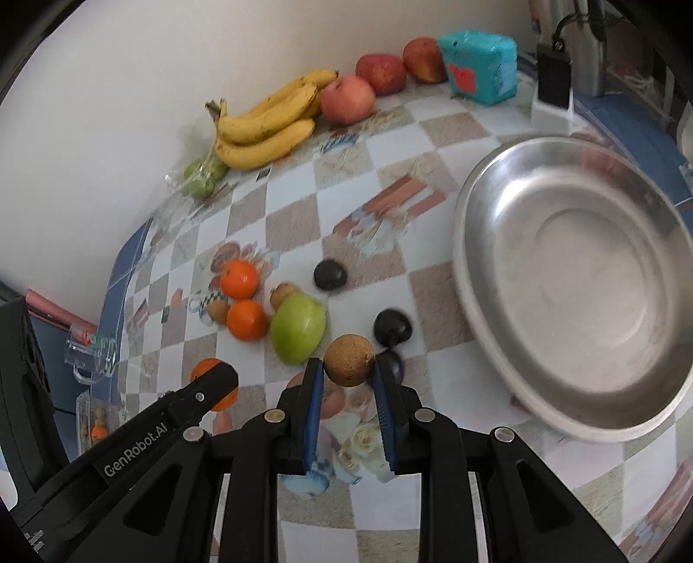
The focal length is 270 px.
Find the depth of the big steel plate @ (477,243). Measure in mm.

160 millimetres

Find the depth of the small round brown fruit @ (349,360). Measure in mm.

120 millimetres

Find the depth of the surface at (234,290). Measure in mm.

231 millimetres

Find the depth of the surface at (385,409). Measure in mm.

86 millimetres

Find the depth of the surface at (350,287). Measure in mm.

209 millimetres

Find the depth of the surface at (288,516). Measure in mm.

155 millimetres

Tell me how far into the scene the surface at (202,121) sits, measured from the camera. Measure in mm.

365 millimetres

